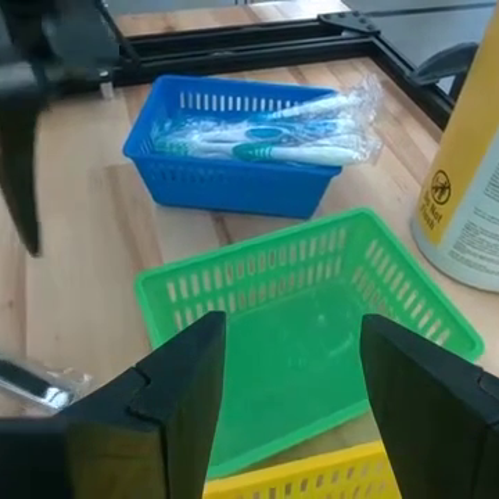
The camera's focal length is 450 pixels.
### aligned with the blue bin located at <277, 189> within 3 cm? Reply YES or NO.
YES.

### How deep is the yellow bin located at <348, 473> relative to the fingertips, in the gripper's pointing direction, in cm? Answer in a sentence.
The remaining forward travel before the fingers are even with the yellow bin located at <348, 473> is 4.9 cm.

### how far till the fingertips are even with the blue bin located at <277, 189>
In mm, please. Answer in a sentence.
Along where the gripper points, the separation between its tips and the blue bin located at <277, 189> is 224 mm.

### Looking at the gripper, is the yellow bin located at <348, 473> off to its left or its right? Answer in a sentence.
Relative to my fingers, the yellow bin located at <348, 473> is on my right.

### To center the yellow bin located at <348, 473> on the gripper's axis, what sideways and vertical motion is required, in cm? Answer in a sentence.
It's 2.7 cm right and 9.9 cm down in the gripper's frame.

